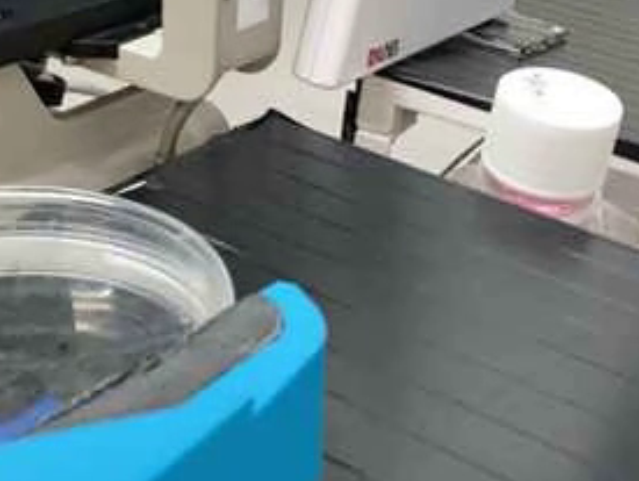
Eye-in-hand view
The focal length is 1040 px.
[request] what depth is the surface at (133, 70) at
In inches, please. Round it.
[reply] 14
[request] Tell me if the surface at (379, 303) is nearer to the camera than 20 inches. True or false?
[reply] true
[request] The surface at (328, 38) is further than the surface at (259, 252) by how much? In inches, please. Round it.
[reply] 4
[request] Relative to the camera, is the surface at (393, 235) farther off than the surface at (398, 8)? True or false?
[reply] false
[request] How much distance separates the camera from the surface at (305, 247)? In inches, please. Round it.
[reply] 10
